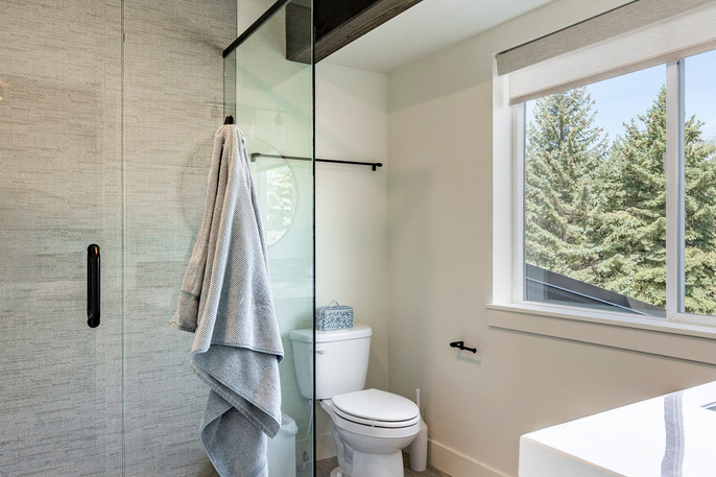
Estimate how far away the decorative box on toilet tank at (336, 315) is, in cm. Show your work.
Edge pixels: (315, 315), (353, 315)
Real size ≈ 20.1 cm
Apparent size = 353 - 315 = 38 px
Focal length ≈ 540 px
Distance = focal length × real size / apparent size = 540 × 20.1 / 38 = 285.6 cm
